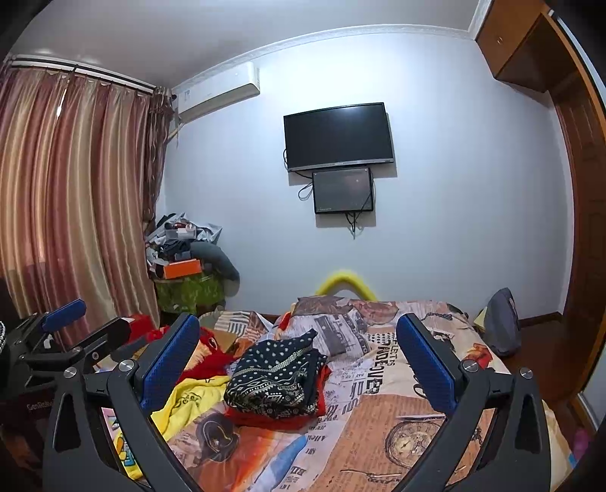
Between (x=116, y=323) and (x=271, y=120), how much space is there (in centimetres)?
182.1

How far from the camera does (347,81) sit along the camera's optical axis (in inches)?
54.08

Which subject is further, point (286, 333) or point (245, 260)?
point (245, 260)

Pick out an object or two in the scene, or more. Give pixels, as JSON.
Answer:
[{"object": "grey bag", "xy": [502, 327]}]

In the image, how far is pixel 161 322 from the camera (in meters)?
1.61

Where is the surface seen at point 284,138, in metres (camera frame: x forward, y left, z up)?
(1.599, 0.092, 0.825)

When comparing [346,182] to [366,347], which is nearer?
[366,347]

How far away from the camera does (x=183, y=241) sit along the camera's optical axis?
1.60 m

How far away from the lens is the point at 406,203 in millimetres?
1406

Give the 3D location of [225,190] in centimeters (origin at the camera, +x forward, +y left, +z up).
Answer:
(182.3, 59.2, 48.8)

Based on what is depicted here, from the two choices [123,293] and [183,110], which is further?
[183,110]

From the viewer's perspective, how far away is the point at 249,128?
5.498 feet

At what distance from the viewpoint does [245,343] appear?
1.03 meters

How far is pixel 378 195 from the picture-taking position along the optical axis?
145.9 centimetres

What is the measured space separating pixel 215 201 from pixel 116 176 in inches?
35.81

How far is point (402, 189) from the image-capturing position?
1.40 meters

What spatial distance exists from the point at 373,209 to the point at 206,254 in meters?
1.22

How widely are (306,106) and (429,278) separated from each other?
4.987ft
